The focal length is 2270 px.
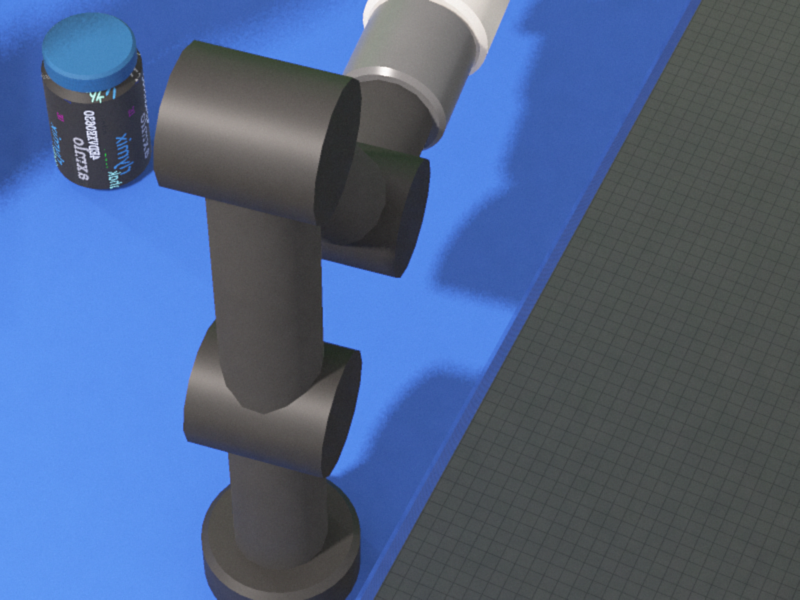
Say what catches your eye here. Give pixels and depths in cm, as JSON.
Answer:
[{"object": "jar", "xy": [96, 100], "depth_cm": 137.1}]

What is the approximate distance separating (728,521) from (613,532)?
0.111 m

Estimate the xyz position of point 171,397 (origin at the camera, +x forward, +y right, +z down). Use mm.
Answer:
(1342, -135, 58)

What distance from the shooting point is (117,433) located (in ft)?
4.351

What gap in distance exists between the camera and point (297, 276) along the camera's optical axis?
1.036m

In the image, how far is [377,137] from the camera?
1217 millimetres

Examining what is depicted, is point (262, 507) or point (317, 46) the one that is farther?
point (317, 46)

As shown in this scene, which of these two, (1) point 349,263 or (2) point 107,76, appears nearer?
(1) point 349,263

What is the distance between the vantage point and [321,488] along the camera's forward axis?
1.195 metres

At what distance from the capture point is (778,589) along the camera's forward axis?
2.109 meters

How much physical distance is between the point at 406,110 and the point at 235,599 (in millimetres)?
282

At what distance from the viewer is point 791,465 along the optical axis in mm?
2194

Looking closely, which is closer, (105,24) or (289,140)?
(289,140)

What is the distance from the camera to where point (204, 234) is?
141.9 cm

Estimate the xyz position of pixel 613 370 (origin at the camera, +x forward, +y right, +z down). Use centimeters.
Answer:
(226.1, 21.3, 7.0)

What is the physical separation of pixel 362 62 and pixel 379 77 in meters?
0.015

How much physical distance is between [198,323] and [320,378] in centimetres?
27.7

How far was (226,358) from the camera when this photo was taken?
1.095m
